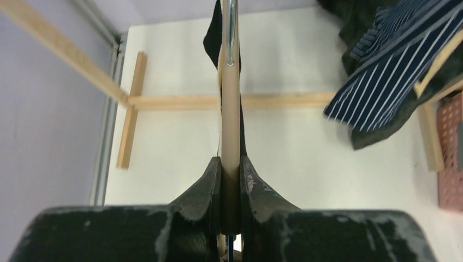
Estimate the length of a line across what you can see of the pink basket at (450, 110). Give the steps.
Real size ~ 18.4 cm
Edge pixels: (449, 102), (449, 209)
Size in the image = 209 - 102 = 107 px
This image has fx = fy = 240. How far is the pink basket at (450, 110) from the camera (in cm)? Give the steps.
Distance from the camera = focal length * real size / size in the image = 240 * 18.4 / 107 = 41.3 cm
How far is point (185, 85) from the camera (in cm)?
53.0
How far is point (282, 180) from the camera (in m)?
0.443
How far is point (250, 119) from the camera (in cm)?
48.7
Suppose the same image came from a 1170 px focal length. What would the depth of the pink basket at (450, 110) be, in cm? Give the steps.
Distance from the camera = focal length * real size / size in the image = 1170 * 18.4 / 107 = 201.2 cm
